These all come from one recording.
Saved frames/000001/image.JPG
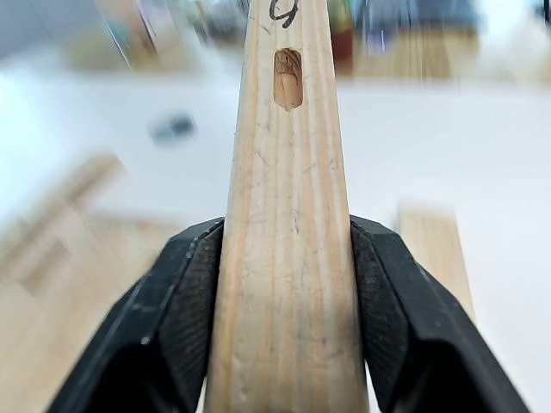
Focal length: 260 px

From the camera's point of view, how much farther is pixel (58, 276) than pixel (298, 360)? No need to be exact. Estimated 14 centimeters.
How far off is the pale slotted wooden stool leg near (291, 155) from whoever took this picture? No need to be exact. About 9 centimeters.
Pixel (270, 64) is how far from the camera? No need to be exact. Around 11 centimeters.
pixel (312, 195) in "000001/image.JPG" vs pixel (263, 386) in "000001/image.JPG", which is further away Probably pixel (312, 195) in "000001/image.JPG".
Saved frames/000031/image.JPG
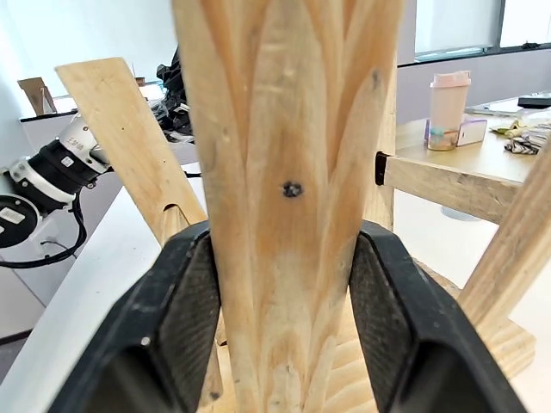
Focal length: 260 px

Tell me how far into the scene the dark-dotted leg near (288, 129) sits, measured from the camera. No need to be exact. Its depth is about 6 centimeters.
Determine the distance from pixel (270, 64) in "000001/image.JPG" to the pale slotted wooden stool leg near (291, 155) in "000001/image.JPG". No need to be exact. It's about 4 centimeters.
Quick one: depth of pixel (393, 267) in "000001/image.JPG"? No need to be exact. 6 centimeters, roughly.
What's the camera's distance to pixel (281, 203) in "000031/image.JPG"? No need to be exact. I'd say 7 centimeters.
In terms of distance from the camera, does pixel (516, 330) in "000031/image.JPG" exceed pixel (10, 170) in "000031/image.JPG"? No
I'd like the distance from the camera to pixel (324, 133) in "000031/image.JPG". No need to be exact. I'd estimate 6 centimeters.
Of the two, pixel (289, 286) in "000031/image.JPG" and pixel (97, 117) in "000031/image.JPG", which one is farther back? That would be pixel (97, 117) in "000031/image.JPG".
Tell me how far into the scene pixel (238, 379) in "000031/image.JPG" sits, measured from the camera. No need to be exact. Its depth is about 10 centimeters.
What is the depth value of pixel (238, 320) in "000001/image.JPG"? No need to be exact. The depth is 7 centimeters.
